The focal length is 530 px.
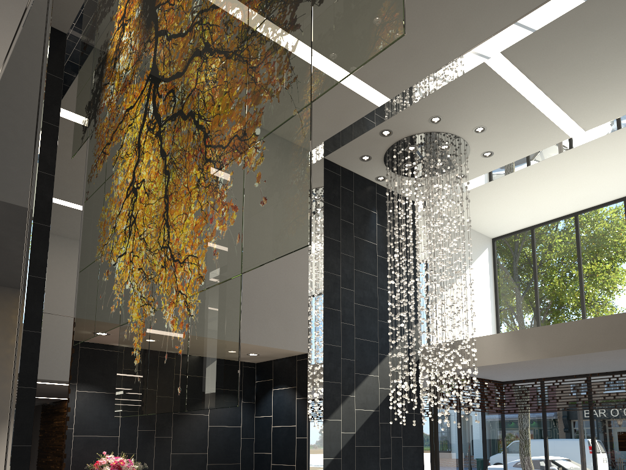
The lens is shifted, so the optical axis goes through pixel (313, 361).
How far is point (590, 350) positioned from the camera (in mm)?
7460

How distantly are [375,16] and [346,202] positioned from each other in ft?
22.5

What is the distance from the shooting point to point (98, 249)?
3.74 meters

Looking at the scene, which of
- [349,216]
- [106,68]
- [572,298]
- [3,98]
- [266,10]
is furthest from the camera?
[572,298]

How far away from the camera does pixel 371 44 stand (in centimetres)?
178

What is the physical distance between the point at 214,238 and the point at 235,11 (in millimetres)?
1123

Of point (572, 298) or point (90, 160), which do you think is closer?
point (90, 160)

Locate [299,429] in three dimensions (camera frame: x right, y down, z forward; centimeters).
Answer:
(-19, 96, 753)

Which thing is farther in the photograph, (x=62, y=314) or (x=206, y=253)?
(x=62, y=314)

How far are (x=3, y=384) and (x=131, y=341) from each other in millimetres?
1963

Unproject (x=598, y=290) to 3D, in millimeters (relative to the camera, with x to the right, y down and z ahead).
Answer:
(5246, -1312, 9696)

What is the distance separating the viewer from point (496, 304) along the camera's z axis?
1121cm

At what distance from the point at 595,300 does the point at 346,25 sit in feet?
30.6

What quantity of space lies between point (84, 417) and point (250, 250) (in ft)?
17.5

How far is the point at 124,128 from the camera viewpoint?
3.58 meters

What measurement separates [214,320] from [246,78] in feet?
3.65

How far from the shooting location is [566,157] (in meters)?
8.22

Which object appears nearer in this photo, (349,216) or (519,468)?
(349,216)

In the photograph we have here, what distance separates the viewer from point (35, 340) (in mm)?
5225

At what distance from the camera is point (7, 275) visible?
121 cm

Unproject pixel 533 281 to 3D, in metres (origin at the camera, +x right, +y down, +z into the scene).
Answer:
(4.45, -1.62, 10.62)

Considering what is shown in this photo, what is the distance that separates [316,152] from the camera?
8095mm

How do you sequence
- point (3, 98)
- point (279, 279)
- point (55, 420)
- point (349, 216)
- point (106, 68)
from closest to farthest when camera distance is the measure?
point (3, 98)
point (106, 68)
point (55, 420)
point (279, 279)
point (349, 216)
